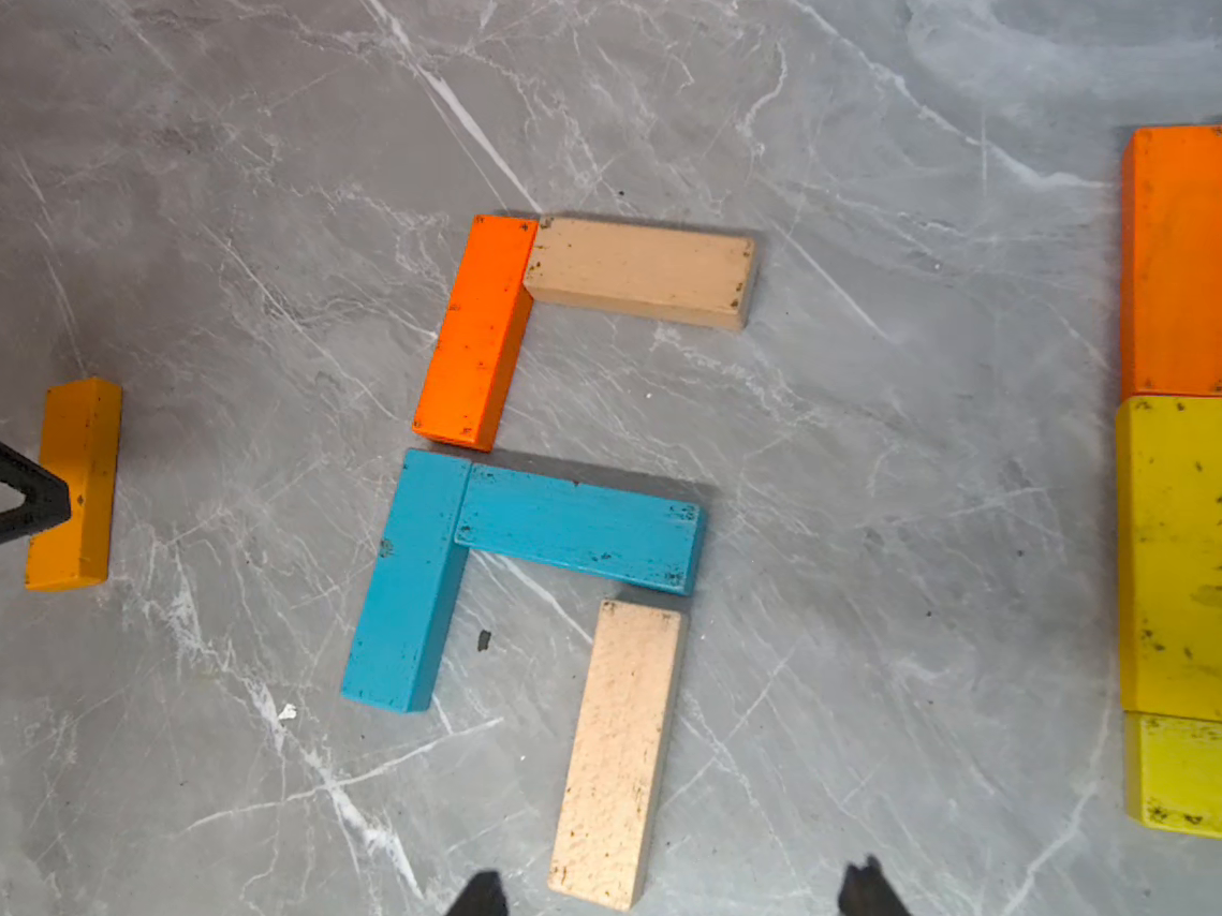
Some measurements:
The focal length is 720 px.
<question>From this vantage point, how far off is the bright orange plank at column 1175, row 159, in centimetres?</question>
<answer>24.0 centimetres</answer>
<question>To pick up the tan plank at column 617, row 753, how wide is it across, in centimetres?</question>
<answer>3.0 centimetres</answer>
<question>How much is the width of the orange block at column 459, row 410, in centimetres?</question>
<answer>3.3 centimetres</answer>
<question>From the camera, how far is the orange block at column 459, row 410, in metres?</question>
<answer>0.280 metres</answer>
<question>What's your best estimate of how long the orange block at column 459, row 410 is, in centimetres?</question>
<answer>8.9 centimetres</answer>
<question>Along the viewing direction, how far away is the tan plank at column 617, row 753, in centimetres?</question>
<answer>23.9 centimetres</answer>
